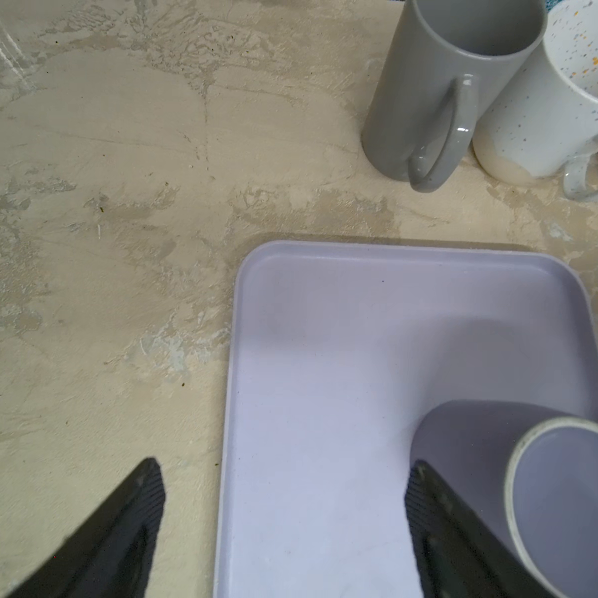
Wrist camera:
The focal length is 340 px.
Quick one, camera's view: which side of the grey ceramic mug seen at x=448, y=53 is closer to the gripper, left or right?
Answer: Left
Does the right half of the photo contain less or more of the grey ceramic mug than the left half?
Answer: More
